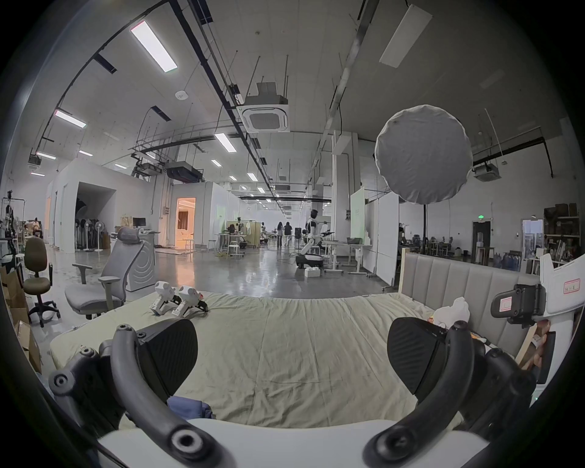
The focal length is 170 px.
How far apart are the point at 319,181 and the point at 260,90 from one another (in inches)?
182.39

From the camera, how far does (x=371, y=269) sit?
3.78 metres

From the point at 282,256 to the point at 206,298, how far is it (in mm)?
5008

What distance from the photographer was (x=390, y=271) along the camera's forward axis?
2804mm

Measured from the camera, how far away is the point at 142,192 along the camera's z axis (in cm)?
532.2

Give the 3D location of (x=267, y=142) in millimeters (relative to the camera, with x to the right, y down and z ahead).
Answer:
(-1148, -4125, 7003)

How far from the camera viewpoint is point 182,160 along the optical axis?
6.00 m

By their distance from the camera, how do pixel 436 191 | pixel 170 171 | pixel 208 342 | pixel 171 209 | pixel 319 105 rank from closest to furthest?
pixel 208 342
pixel 436 191
pixel 319 105
pixel 170 171
pixel 171 209

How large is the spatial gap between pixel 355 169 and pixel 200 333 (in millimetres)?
6723

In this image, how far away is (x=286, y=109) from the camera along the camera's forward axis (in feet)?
8.93

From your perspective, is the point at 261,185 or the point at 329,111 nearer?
the point at 329,111

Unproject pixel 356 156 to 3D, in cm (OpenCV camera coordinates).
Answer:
(245.4, -300.6, 597.9)

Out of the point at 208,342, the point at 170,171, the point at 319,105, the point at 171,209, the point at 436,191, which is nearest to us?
the point at 208,342

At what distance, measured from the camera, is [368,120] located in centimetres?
472.0

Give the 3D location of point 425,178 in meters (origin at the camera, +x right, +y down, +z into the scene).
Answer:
(1.056, -0.447, 1.069)

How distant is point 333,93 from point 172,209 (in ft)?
24.80

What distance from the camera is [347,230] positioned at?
5798 millimetres

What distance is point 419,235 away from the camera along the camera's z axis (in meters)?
7.71

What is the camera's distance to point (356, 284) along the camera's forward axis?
3157 mm

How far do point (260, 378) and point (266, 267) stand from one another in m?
4.05

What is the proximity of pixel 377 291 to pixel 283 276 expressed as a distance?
6.449ft

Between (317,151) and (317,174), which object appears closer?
(317,151)
